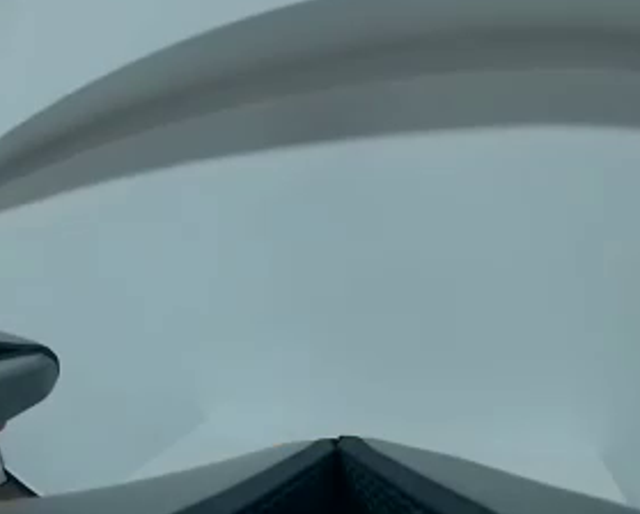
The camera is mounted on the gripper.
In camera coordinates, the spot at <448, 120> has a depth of 49.3 cm.
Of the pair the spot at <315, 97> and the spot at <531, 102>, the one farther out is the spot at <315, 97>.
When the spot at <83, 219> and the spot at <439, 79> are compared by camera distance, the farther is the spot at <83, 219>.
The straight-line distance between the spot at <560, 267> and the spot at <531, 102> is 25.3 cm.
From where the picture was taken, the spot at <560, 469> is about 43.3 cm away.
